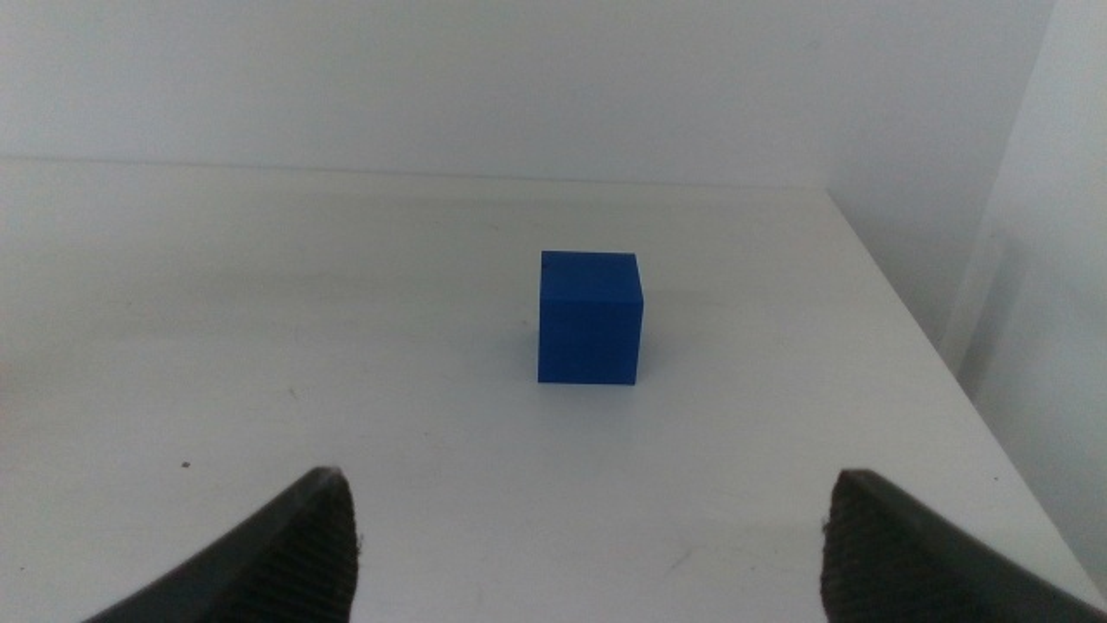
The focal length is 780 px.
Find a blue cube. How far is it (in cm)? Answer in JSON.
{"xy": [590, 319], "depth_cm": 38.0}
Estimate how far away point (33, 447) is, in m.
0.35
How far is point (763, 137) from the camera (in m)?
0.62
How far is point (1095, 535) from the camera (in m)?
0.49
